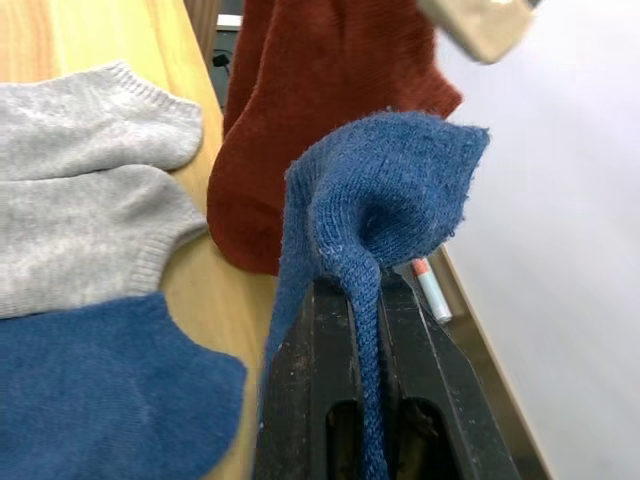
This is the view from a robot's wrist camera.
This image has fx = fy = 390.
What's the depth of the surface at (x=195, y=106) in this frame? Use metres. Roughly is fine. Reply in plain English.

Along the camera's viewing axis, the surface at (x=195, y=106) is 0.27 metres out.

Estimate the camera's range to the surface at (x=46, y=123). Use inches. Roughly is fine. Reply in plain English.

Measured from the camera, the surface at (x=46, y=123) is 9 inches away.

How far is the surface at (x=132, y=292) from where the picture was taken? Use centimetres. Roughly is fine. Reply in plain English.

In this image, the depth of the surface at (x=132, y=292) is roughly 20 centimetres.

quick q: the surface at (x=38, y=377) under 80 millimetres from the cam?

No

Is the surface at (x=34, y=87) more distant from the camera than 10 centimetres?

Yes

